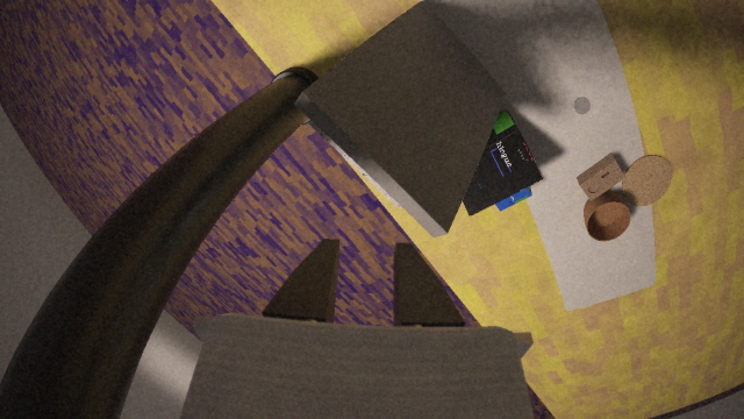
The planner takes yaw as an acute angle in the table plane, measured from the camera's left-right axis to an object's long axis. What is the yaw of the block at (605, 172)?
approximately 52°

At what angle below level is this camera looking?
approximately 49°

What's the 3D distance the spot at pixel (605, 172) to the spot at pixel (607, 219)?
approximately 105 millimeters

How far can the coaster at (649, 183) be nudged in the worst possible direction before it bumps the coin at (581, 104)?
approximately 116 millimeters

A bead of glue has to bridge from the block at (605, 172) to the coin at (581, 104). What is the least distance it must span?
approximately 76 millimeters

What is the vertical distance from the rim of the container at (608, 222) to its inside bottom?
approximately 33 millimeters

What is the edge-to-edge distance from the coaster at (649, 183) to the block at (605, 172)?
approximately 10 millimeters

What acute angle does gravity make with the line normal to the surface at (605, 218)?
approximately 1°

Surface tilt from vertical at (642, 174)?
approximately 90°

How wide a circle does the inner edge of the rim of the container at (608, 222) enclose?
approximately 73 millimeters

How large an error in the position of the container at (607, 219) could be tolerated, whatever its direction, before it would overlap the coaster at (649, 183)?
approximately 6 millimeters

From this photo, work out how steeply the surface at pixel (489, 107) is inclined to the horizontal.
approximately 71°

